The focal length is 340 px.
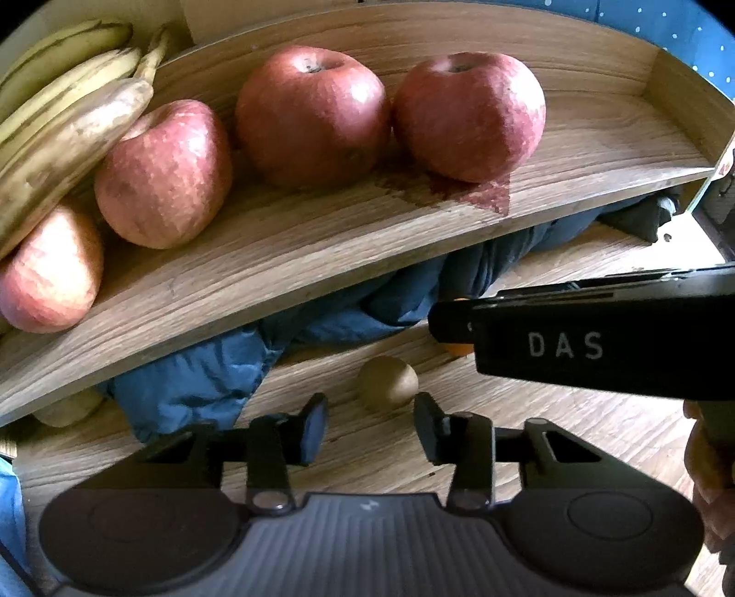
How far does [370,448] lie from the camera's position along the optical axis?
16.3 cm

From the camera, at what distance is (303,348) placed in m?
0.188

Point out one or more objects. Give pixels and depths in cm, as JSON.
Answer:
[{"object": "brown kiwi", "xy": [387, 384], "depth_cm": 15.7}, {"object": "crumpled dark blue cloth", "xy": [207, 381], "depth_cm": 14.7}, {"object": "raised wooden tray", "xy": [322, 239], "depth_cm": 13.7}]

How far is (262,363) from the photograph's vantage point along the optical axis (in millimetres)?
167

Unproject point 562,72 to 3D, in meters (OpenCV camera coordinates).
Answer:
(0.146, -0.187, 0.178)

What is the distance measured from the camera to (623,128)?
17.6 cm

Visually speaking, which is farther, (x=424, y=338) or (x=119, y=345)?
(x=424, y=338)

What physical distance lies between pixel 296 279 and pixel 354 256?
0.025 meters

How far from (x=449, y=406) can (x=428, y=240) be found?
0.088 metres

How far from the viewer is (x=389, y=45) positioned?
142 millimetres

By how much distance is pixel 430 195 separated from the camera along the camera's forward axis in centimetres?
14.5

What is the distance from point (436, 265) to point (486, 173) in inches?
2.26

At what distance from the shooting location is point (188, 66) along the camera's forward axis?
114mm

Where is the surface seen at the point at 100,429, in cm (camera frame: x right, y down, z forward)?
(-18.5, 7.7, 16.8)

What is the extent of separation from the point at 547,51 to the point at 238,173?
0.743 ft

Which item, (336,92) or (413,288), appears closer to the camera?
(336,92)

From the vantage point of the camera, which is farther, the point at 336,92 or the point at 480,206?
the point at 480,206

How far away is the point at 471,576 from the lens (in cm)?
4.0
